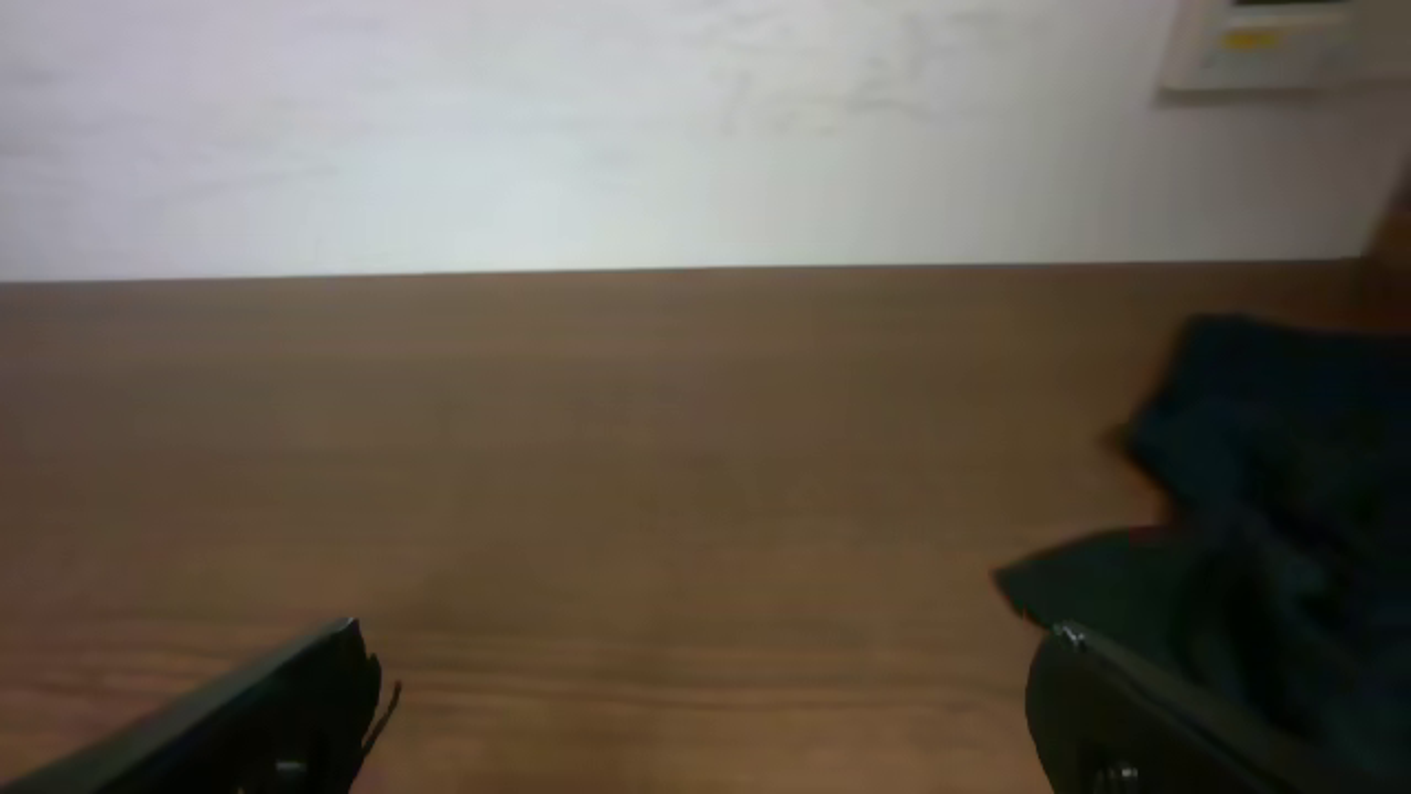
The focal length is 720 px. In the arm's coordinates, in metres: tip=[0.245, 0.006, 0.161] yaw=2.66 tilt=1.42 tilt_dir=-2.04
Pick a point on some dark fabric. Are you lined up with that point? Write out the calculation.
Dark fabric: at (1257, 596)
Spot straight below the gripper: below the image
Gap right in the image ≈ 0.234 m
Gap up in the image ≈ 0.150 m
Image right, in the arm's axes = (cos(yaw), sin(yaw)) = (cos(2.66), sin(2.66)) = (-0.886, 0.463)
Image up, in the arm's axes = (-sin(yaw), cos(yaw)) = (-0.463, -0.886)
Move = gap right × image right + gap up × image up = 0.234 × (-0.886, 0.463) + 0.150 × (-0.463, -0.886) = (-0.277, -0.025) m
New position = tip + move = (0.245, 0.006) + (-0.277, -0.025) = (-0.032, -0.019) m
Length of the move = √((-0.277)² + (-0.025)²) = 0.278 m
Lined up (within 0.02 m)? 0.278 ≥ 0.02, so no
